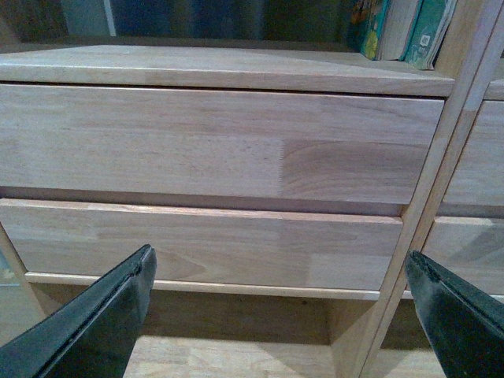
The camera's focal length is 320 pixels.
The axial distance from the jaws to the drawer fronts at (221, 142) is 26.5cm.
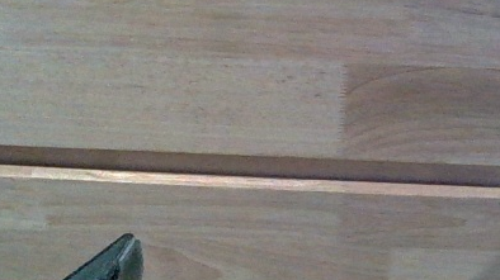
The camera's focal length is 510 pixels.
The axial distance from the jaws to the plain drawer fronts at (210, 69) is 26.5cm.
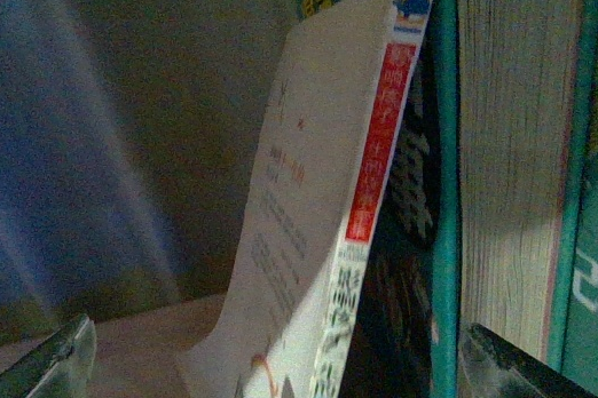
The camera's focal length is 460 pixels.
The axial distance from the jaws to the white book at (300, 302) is 4.0cm.
